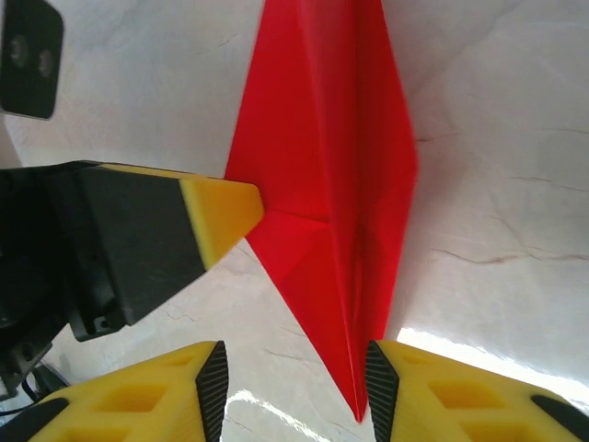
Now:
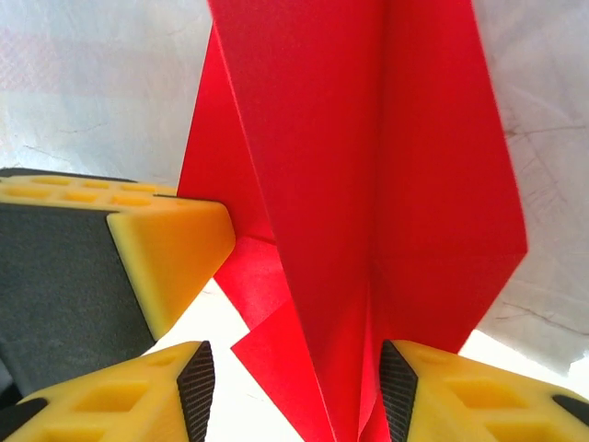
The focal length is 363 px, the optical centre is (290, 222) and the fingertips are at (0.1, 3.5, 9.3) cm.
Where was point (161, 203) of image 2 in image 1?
[213, 180]
